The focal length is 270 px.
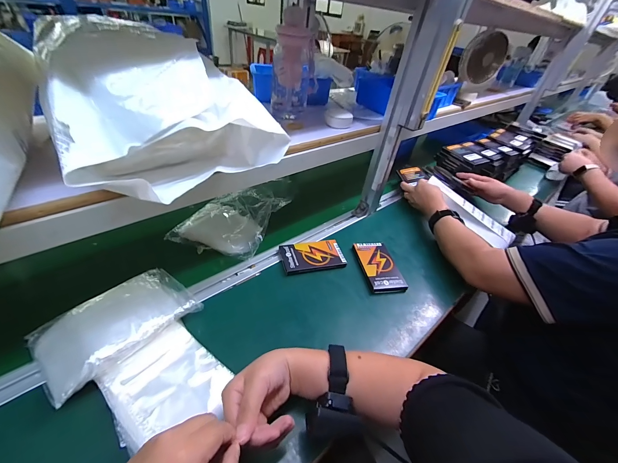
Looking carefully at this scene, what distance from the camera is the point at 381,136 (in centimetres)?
64.1

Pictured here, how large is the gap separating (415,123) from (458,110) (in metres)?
0.43

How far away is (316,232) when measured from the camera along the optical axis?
700 millimetres

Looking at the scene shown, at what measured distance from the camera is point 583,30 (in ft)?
3.42

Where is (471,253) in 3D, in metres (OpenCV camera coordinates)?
(0.333, 0.044, 0.562)

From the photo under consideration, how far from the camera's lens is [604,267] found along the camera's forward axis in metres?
0.40

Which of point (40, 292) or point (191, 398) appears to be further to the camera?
point (40, 292)

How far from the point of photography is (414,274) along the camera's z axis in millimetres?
606

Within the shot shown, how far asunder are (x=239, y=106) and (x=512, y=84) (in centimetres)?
148.6

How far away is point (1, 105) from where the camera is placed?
298mm

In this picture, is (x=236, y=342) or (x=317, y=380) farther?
(x=236, y=342)

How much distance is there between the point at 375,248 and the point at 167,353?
454 mm

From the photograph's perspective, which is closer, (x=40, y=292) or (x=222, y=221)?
(x=222, y=221)

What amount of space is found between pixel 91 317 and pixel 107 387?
102 millimetres

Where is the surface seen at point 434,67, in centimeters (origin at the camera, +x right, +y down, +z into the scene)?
(23.6, -30.8, 51.5)

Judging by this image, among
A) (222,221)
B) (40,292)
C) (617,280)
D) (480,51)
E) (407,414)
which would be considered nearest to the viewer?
(407,414)

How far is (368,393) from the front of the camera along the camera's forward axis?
347 mm

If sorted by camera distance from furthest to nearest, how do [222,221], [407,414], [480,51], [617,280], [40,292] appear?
[480,51], [40,292], [222,221], [617,280], [407,414]

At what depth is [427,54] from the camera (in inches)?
20.21

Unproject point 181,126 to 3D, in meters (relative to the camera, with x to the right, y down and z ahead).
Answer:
(-0.135, -0.112, 0.291)

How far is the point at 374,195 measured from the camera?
0.73m

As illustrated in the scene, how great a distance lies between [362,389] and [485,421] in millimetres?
133

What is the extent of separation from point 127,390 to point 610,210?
1271 mm
